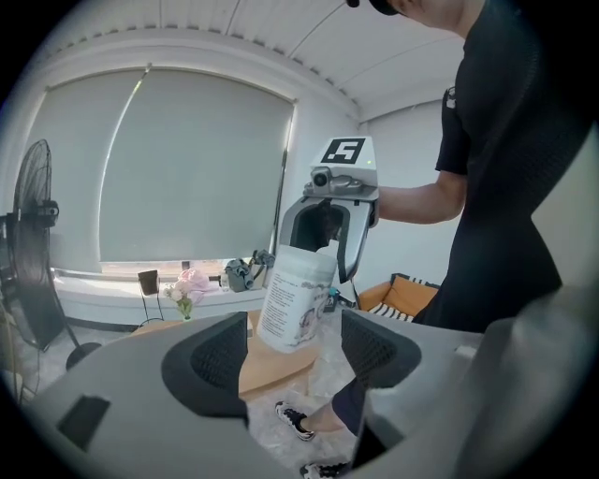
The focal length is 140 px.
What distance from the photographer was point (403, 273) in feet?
4.53

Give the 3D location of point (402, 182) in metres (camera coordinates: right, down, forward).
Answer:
(1.258, -0.694, 1.435)

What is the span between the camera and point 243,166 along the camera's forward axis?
128.1cm

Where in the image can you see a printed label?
[297, 298]

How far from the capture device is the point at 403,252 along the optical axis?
140.2cm

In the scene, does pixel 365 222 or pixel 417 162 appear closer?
pixel 365 222

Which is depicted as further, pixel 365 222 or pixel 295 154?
pixel 295 154

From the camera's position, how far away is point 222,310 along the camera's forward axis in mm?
1143

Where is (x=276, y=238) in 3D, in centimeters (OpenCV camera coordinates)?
(-26.7, -1.8, 161.6)

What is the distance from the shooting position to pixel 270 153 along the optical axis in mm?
1402

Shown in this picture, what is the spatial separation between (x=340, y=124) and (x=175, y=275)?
8.763ft

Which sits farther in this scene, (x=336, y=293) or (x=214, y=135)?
(x=336, y=293)

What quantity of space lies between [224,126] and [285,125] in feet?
2.36

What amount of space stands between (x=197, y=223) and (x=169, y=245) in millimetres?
336

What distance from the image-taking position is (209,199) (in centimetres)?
116.2

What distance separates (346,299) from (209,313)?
172.7 cm

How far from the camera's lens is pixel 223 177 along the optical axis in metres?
1.20

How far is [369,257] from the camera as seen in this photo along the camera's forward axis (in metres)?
1.73
